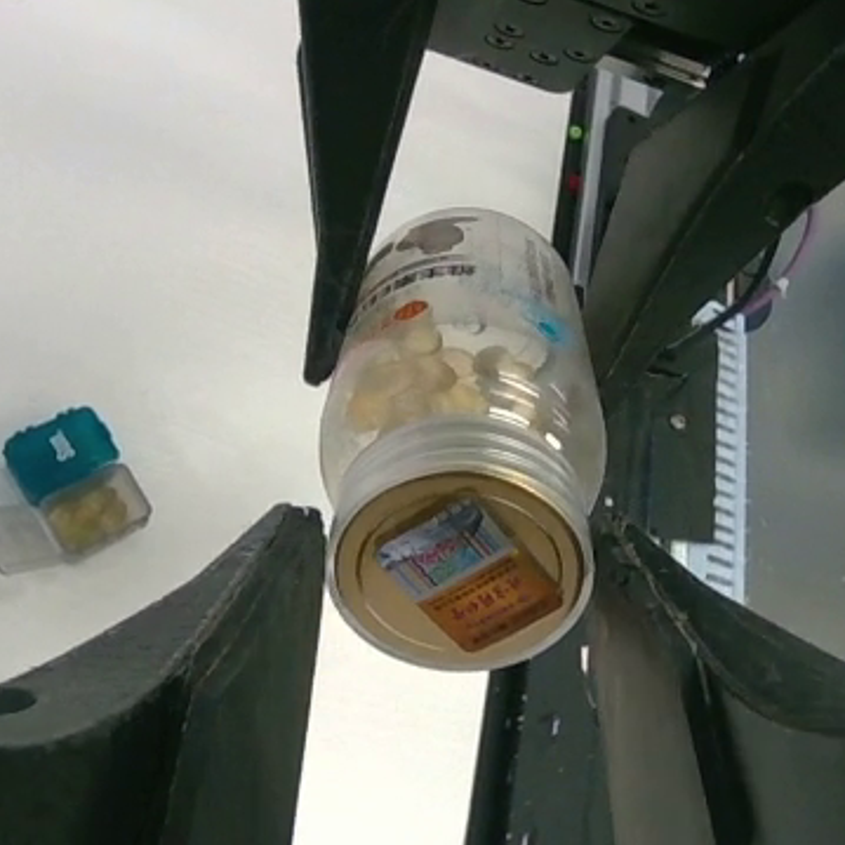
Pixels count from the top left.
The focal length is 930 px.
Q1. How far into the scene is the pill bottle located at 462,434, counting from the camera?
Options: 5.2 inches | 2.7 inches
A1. 5.2 inches

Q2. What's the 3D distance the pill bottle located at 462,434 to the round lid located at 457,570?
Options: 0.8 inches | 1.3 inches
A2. 0.8 inches

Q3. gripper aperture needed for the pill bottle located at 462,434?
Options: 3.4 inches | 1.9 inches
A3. 1.9 inches

